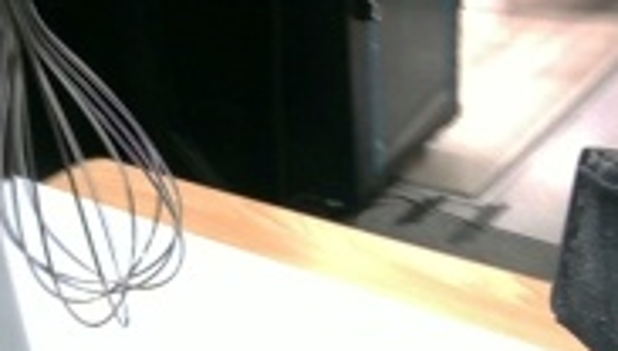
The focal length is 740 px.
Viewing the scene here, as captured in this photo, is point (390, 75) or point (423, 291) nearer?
point (423, 291)

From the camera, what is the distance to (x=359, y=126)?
1.77 meters

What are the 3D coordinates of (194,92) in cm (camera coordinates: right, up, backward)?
(-27.6, 19.7, -172.9)

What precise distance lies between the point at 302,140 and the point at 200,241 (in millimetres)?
1205

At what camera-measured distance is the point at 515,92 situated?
2590mm

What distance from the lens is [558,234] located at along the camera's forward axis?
5.885 ft

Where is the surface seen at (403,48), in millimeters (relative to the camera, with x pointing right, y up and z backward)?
(230, 328, -1970)

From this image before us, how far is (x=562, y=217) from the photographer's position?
6.118 feet

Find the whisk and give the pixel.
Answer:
(72,177)

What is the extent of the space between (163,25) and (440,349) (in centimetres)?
133.9

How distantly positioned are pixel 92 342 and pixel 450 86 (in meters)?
2.00

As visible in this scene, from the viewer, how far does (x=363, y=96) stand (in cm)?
175.8

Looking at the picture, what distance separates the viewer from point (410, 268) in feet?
1.82

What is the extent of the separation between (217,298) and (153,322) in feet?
0.16

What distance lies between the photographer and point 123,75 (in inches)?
64.77

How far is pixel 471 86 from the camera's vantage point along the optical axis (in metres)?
2.67
